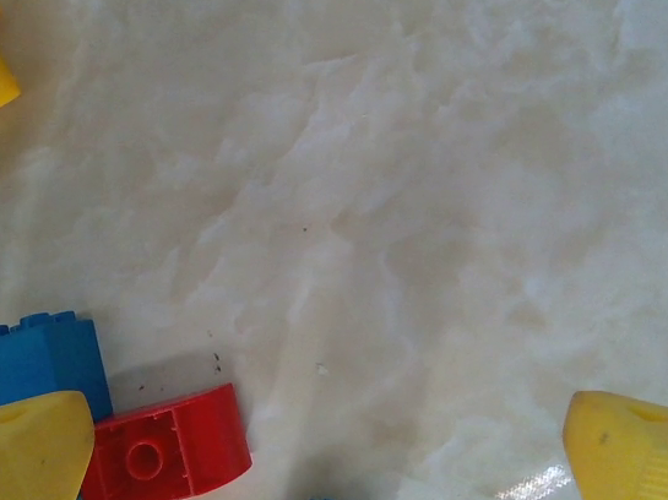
> If this photo were mirrored left-to-right, would the tall blue brick seen at (47, 354) appear on the left or right of the red lego seen at (161, 455)?
right
> Should I advise someone starting from the tall blue brick seen at (47, 354) to search to the left in the image for the red lego seen at (161, 455)?
no
